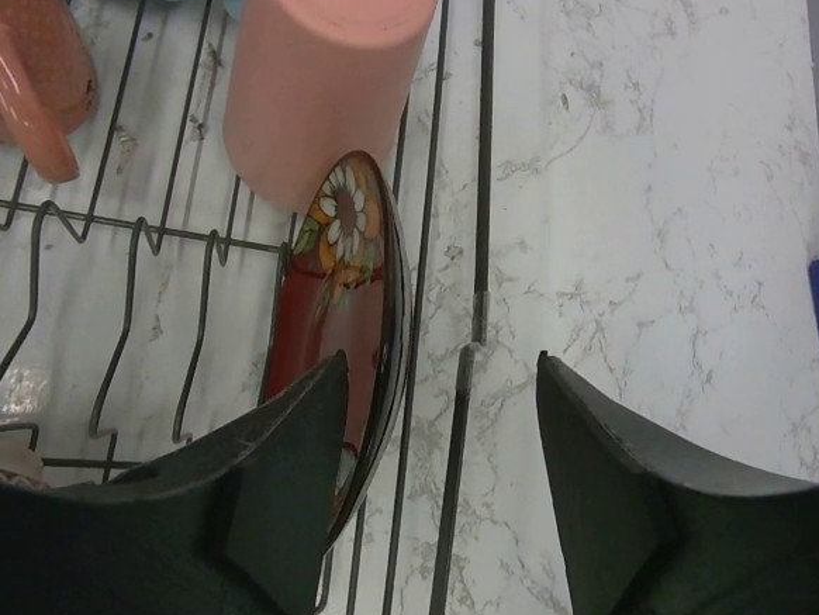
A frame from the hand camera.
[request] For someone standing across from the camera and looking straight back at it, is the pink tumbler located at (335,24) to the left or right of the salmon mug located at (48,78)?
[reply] left
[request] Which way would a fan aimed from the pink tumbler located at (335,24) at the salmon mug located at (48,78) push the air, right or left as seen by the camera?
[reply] left
